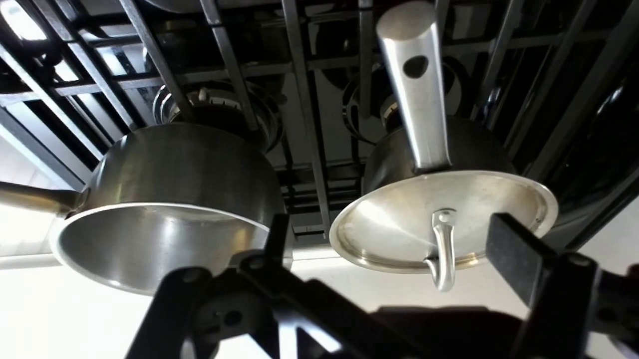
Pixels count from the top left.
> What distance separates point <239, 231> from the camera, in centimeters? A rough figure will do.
approximately 40 cm
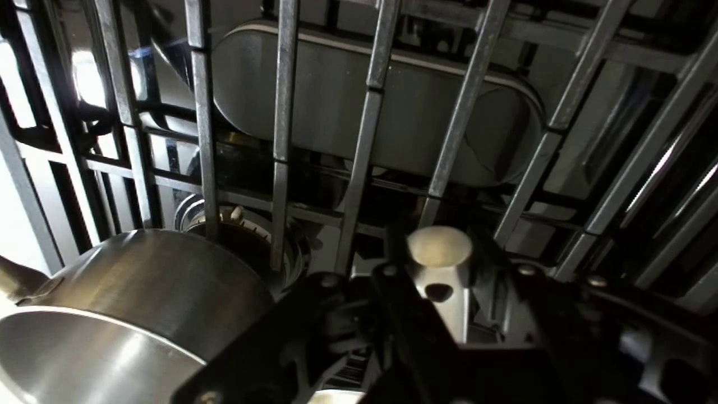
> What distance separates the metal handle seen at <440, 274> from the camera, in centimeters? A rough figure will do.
approximately 15 cm
